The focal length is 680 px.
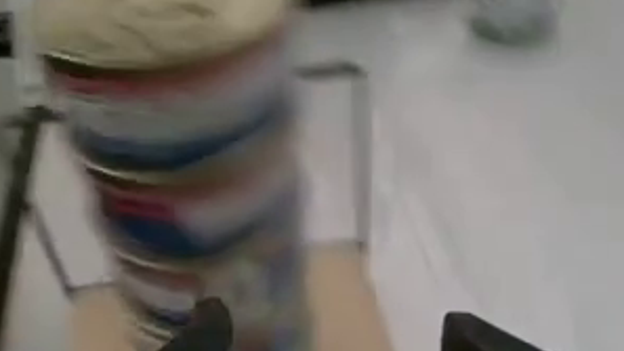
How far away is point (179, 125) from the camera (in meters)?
0.200

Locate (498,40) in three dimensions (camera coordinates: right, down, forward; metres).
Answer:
(0.189, -0.136, 0.710)

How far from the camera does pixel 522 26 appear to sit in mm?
694

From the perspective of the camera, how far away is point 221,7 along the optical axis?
20.2 cm

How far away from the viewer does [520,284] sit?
18.89 inches

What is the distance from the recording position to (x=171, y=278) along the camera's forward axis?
0.244m

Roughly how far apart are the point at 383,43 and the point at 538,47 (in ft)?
0.512

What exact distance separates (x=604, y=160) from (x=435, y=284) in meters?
0.195

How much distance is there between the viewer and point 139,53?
0.618 feet

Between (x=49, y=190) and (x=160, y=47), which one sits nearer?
(x=160, y=47)

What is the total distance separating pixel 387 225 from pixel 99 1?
0.360 metres

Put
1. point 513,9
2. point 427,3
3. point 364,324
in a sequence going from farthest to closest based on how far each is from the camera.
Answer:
point 427,3 → point 513,9 → point 364,324

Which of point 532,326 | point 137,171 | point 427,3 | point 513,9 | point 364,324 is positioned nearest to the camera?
point 137,171

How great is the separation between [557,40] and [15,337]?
576 millimetres

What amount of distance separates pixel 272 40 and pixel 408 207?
36.2cm

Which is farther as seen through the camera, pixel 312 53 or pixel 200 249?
pixel 312 53

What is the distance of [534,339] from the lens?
1.464 ft

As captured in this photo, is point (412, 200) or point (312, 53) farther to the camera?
point (312, 53)

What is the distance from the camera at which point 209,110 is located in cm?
19.9

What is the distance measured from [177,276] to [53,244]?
0.342 meters

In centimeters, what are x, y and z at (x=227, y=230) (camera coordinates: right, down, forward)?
(-2.9, 1.9, 23.1)

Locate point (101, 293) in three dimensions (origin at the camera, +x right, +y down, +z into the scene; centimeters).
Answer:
(-15.4, 8.6, 48.4)

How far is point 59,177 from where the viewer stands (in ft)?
2.013
